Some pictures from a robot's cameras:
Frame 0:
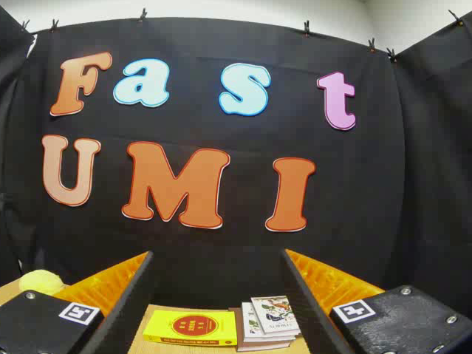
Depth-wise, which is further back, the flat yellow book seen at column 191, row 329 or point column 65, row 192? point column 65, row 192
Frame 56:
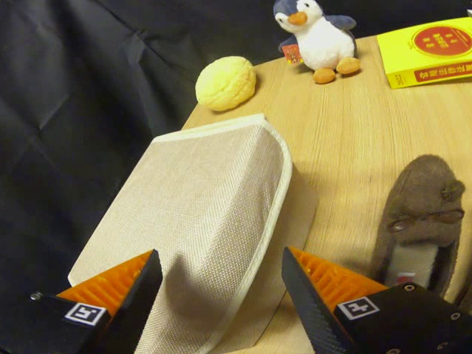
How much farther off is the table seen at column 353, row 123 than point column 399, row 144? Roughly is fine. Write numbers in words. three inches
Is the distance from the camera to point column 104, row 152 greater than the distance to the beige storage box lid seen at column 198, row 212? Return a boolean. true
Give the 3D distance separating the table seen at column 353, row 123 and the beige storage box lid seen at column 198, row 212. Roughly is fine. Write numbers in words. thirteen inches
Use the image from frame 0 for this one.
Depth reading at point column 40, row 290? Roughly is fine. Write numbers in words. nineteen inches
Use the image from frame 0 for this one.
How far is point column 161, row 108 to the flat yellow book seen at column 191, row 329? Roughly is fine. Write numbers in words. thirty-four inches
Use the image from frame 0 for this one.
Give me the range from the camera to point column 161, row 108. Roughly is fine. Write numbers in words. thirty-two inches
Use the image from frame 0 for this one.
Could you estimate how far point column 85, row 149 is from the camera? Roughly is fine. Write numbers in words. thirty-two inches
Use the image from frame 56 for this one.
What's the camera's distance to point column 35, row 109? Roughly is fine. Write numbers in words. twenty-four inches
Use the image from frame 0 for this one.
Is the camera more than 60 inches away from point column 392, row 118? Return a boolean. false
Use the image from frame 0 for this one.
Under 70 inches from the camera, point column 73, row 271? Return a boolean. true
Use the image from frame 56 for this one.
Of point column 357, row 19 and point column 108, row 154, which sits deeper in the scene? point column 108, row 154
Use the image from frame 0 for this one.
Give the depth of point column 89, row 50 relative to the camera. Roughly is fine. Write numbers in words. thirty-three inches
